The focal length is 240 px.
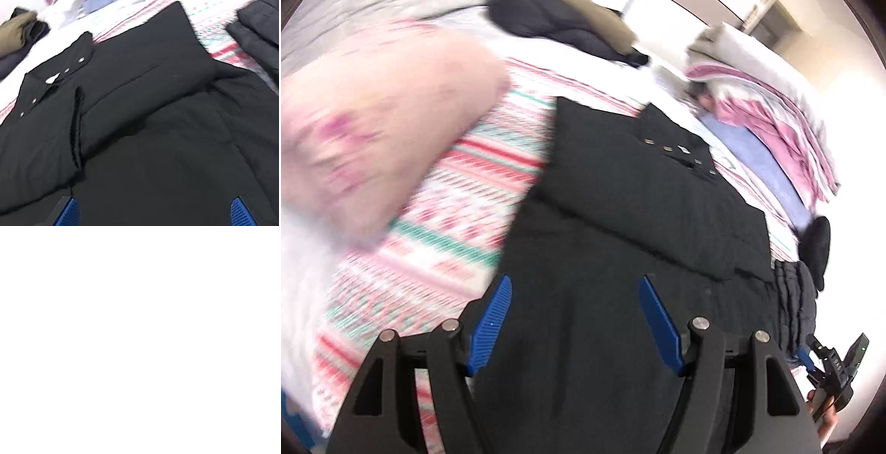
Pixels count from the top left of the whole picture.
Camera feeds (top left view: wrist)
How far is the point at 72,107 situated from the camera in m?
0.37

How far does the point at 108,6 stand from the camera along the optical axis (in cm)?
63.9

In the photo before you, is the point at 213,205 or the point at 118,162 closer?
the point at 213,205

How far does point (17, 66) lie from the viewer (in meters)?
0.82

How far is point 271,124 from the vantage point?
8.56 inches

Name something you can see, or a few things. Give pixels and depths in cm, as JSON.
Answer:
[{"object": "big black padded coat", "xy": [174, 173], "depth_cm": 24.6}]

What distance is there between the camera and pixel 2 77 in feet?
2.71

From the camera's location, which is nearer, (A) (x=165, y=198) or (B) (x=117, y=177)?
(A) (x=165, y=198)

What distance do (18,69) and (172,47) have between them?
654mm

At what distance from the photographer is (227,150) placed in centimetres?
22.8

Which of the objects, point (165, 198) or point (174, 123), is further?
point (174, 123)

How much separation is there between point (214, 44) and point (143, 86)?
0.14 metres

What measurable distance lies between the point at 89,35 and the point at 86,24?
0.12m

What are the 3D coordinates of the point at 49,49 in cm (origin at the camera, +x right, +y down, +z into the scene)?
(-29.3, -20.7, 72.2)

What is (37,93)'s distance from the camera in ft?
1.73

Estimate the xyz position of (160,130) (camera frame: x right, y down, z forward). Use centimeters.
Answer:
(2.6, 2.1, 28.8)

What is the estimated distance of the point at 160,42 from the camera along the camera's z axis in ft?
1.29

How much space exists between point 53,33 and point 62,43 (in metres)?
0.17
